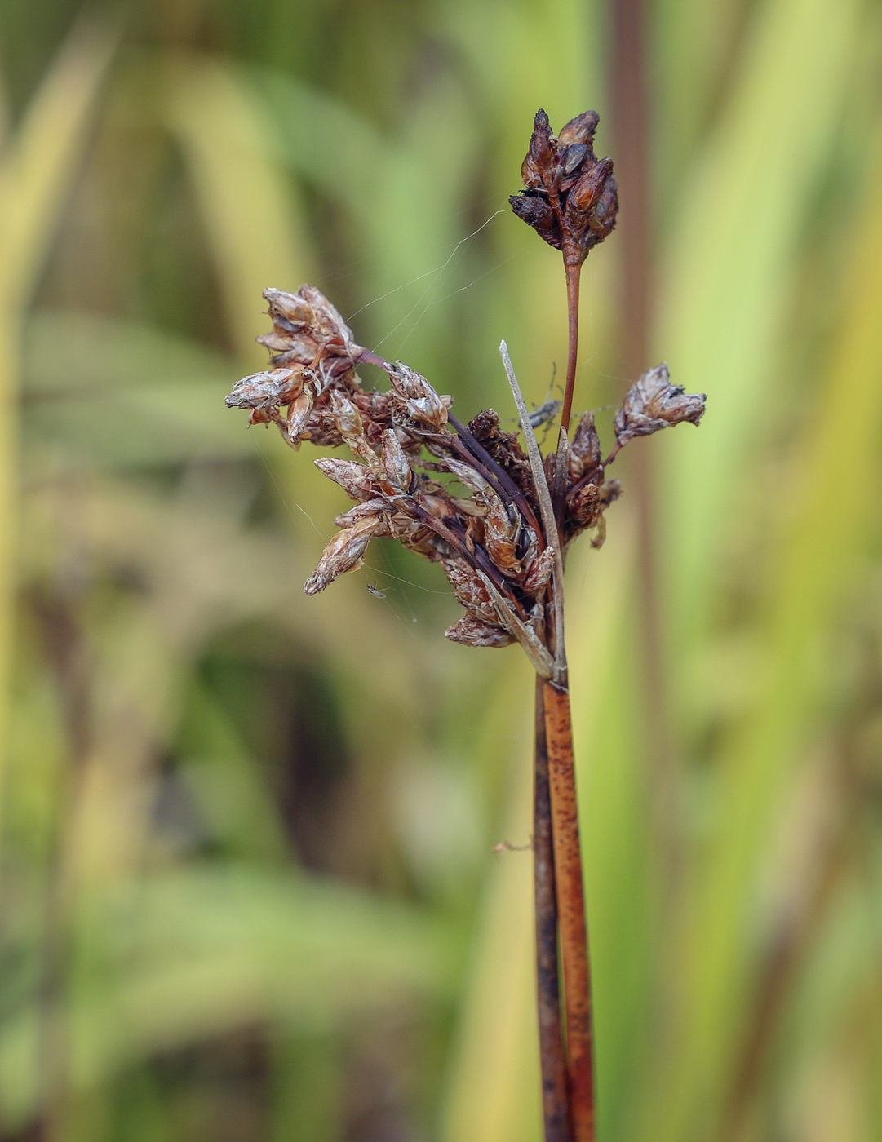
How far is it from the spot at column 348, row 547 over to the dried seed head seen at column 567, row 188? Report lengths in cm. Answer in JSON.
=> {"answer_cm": 3.4}
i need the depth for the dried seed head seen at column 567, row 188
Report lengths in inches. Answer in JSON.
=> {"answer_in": 4.4}
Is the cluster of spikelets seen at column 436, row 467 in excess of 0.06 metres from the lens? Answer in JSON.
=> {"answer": true}
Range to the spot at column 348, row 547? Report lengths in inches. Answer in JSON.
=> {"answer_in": 4.4}
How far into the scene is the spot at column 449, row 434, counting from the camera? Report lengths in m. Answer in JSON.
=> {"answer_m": 0.111}
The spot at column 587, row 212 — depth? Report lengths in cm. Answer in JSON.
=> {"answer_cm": 11.1}
